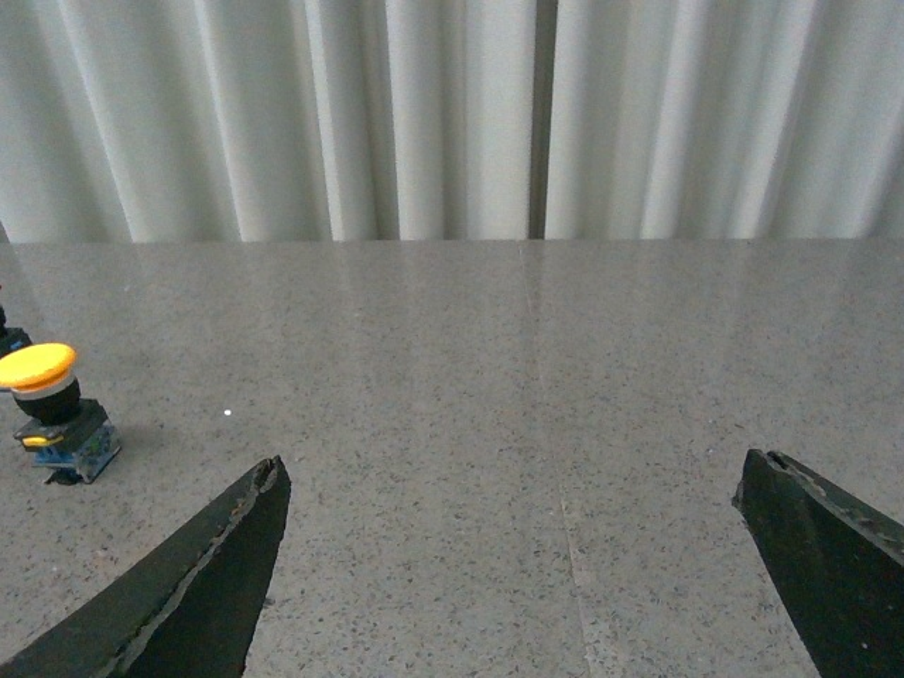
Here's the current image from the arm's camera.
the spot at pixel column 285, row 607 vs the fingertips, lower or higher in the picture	lower
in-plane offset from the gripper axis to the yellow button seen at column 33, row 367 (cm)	left by 23.0, down by 8.8
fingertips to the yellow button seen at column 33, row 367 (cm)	30.0
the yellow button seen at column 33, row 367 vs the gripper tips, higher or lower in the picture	higher
